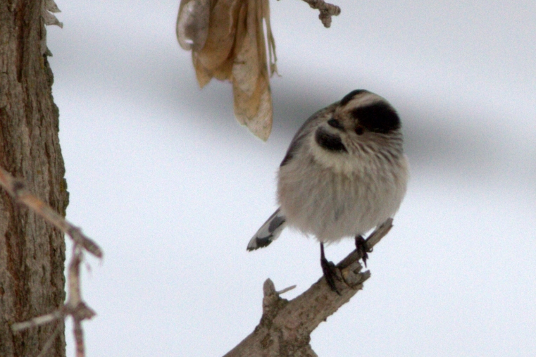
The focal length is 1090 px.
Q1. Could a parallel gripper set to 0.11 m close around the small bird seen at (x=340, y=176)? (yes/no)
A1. yes

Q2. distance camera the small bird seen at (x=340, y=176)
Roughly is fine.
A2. It's roughly 18 in from the lens.

